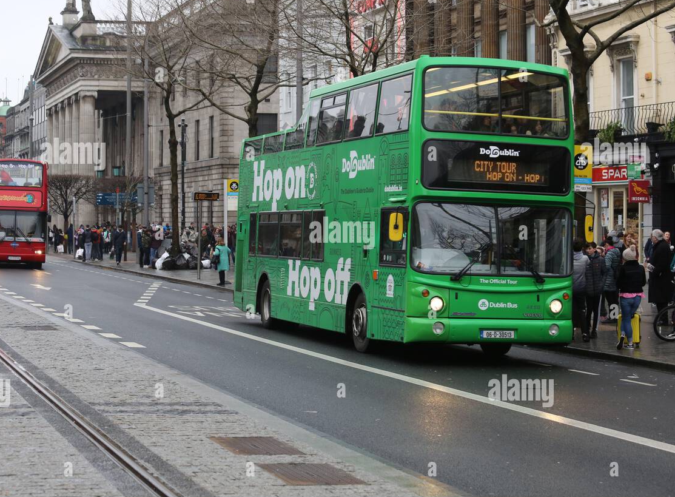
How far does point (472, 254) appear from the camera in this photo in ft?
51.3

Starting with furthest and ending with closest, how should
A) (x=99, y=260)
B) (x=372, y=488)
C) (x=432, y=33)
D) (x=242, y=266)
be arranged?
(x=99, y=260)
(x=432, y=33)
(x=242, y=266)
(x=372, y=488)

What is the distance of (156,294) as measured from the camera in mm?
32288

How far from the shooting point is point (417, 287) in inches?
613

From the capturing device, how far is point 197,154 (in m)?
76.5

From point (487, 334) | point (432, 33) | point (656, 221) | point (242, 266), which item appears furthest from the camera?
point (432, 33)

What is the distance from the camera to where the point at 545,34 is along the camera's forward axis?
4102 centimetres

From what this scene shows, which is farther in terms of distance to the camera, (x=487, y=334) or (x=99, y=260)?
(x=99, y=260)

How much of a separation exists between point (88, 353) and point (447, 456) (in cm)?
808

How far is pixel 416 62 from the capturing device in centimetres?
1566

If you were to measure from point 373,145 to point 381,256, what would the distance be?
1.58 metres

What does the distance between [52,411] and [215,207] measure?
202 feet

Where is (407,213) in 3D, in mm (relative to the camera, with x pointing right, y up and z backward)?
(909, 458, -15628)

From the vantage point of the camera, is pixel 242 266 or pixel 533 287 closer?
pixel 533 287

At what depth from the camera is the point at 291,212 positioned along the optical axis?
20.3 metres

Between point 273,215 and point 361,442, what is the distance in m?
12.0

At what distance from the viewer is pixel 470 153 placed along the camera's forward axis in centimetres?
1562

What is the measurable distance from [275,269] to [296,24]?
542 inches

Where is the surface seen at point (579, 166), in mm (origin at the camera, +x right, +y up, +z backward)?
(4040, 1367, -20016)

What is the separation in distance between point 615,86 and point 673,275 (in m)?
17.6

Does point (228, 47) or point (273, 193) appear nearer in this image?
point (273, 193)

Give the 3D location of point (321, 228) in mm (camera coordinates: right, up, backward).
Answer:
(-256, 313, -18787)

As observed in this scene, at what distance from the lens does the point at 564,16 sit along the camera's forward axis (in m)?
20.7
